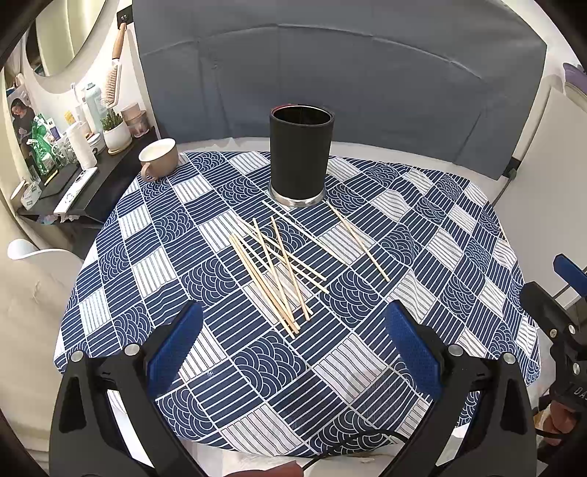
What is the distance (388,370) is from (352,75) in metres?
0.58

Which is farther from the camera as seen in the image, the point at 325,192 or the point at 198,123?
the point at 198,123

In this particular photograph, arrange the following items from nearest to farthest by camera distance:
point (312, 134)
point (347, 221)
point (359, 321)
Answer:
point (359, 321) < point (312, 134) < point (347, 221)

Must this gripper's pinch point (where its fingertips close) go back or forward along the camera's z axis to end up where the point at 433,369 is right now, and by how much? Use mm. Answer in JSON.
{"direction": "back", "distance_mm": 71}

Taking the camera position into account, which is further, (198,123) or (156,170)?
(198,123)

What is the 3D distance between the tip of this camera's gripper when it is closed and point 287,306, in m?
0.18

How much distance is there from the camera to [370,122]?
1.679 feet

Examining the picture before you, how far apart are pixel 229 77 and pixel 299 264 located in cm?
46.9

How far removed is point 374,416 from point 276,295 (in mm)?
221

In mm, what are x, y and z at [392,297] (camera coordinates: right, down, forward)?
(153, 91, 315)

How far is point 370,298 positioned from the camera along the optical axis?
314 millimetres

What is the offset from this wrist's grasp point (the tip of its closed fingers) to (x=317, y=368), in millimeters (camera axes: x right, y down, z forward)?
(31, 130, 122)

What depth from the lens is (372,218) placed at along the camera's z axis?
0.41 metres

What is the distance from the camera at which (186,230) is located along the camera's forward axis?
0.38m

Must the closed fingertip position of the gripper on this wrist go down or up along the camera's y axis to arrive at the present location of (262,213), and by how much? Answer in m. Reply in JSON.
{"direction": "up", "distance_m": 0.081}

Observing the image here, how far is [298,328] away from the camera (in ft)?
0.93

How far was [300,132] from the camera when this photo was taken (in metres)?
0.31

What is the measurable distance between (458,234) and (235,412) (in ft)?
1.71

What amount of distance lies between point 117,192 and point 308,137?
1.567 ft

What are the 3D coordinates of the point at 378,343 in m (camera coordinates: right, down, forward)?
(0.119, 0.145, 0.272)

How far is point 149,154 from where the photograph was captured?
1.431 ft

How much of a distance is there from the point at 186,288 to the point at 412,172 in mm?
573

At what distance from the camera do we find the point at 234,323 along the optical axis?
28.7cm

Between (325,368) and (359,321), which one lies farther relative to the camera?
(359,321)

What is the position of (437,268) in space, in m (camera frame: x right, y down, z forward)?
(0.262, 0.054, 0.347)

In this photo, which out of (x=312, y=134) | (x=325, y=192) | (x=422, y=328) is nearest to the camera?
(x=422, y=328)

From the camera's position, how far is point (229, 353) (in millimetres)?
260
